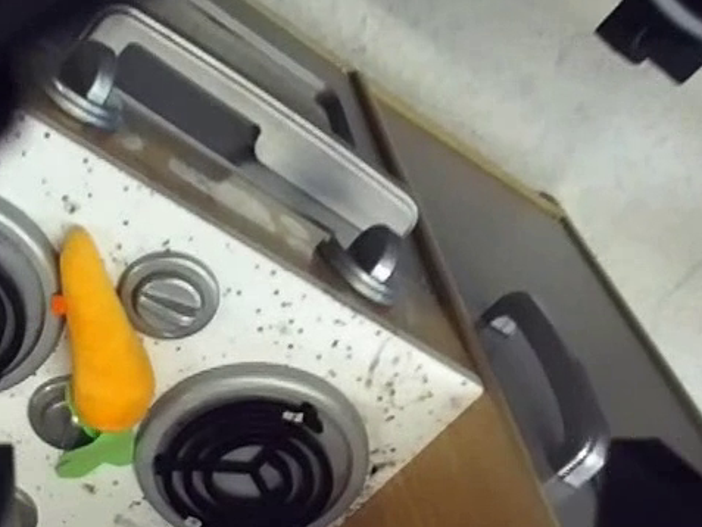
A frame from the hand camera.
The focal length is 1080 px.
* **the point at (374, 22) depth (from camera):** 1071 mm
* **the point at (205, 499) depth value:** 584 mm
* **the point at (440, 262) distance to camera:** 707 mm
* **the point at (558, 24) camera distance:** 1101 mm
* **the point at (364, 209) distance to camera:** 681 mm
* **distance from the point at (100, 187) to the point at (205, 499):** 185 mm
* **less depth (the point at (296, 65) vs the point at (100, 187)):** the point at (100, 187)
